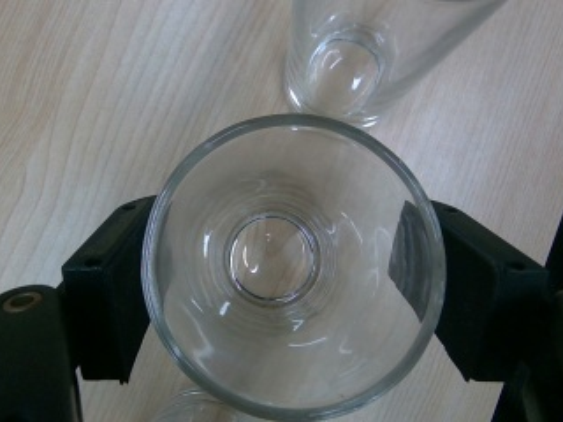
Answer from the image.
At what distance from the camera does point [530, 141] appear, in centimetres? 20.0
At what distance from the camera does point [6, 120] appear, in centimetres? 18.4
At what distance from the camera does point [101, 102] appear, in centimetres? 18.8
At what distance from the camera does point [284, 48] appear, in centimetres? 19.8
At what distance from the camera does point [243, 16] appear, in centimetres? 19.8
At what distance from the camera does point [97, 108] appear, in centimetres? 18.8
